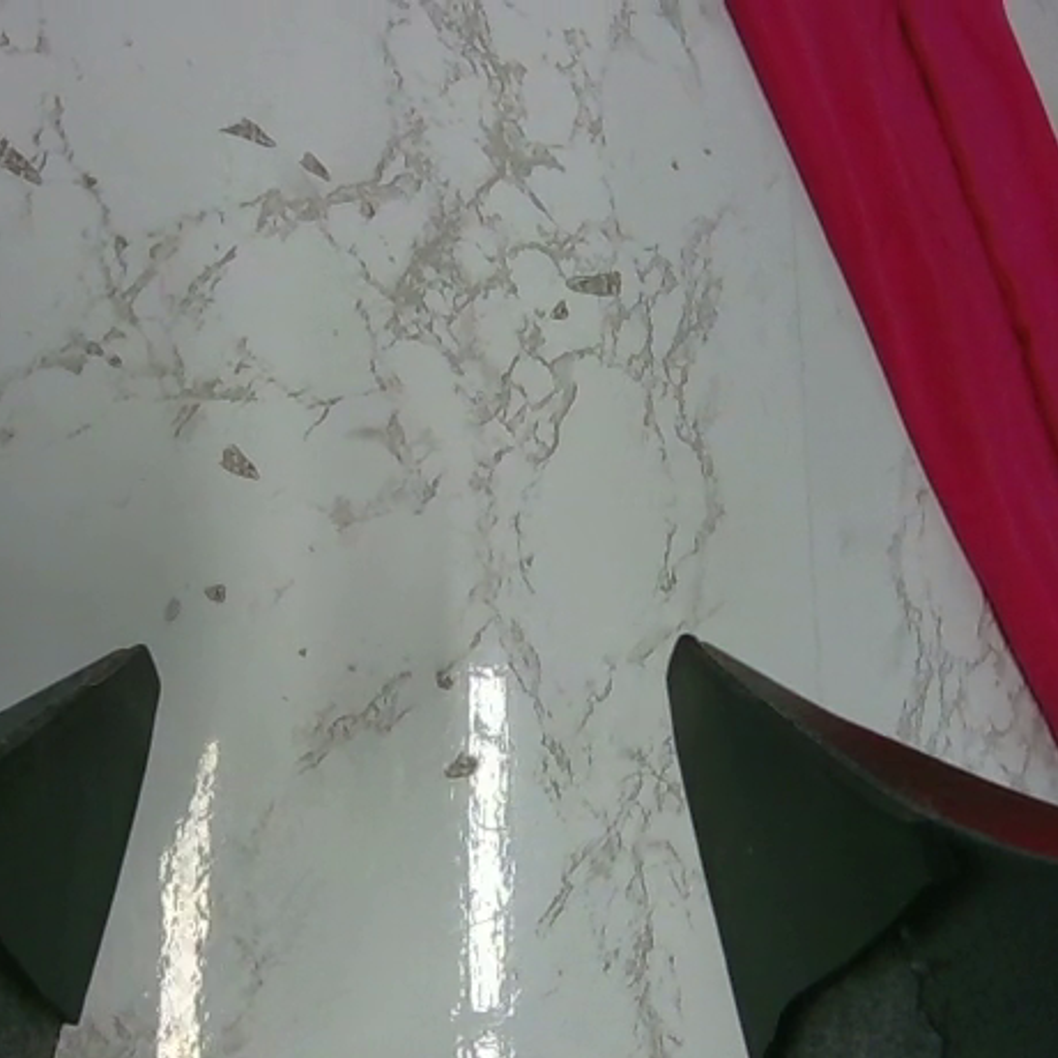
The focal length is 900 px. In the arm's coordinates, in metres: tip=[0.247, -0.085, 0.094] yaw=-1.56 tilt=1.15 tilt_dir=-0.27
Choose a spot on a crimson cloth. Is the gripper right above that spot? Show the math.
Crimson cloth: at (907, 109)
Where the gripper would land: (226, 689)
Gap right in the picture ≈ 0.300 m
Gap up in the picture ≈ 0.267 m
Picture right, in the arm's axes = (cos(yaw), sin(yaw)) = (cos(-1.56), sin(-1.56)) = (0.011, -1.000)
Picture up, in the arm's axes = (-sin(yaw), cos(yaw)) = (1.000, 0.011)
Move = gap right * picture right + gap up * picture up = 0.300 * (0.011, -1.000) + 0.267 * (1.000, 0.011) = (0.270, -0.297) m
Target = tip + move = (0.247, -0.085) + (0.270, -0.297) = (0.517, -0.382) m
Distance to move = sqrt(0.270^2 + (-0.297)^2) = 0.401 m
Lined up (within 0.02 m)? 0.401 >= 0.02, so no
